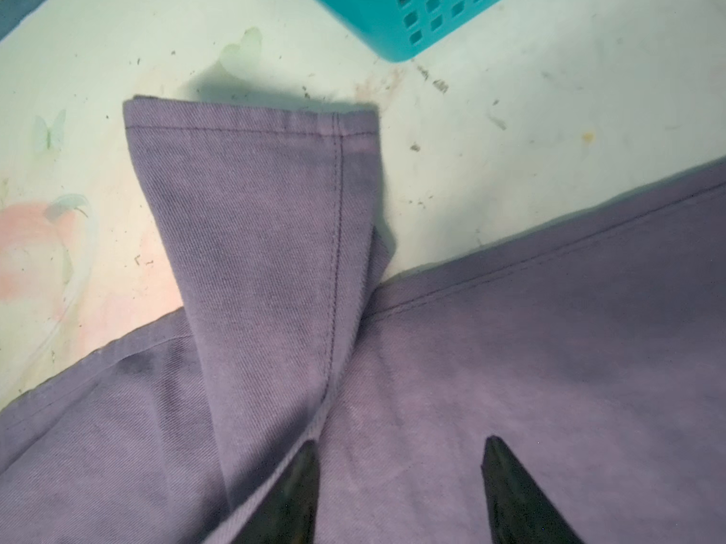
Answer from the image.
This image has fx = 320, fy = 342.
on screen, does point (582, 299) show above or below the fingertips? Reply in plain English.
In the camera image, point (582, 299) is above the fingertips.
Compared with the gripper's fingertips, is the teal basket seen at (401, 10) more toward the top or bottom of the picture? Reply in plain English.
The teal basket seen at (401, 10) is nearer the top of the picture than the gripper's fingertips.
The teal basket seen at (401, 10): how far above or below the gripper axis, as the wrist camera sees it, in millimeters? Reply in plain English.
You need 116 mm up.
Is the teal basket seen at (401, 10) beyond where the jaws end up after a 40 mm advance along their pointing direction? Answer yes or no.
Yes
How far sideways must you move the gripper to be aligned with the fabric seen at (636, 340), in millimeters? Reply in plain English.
My estimate is 103 mm to the right.
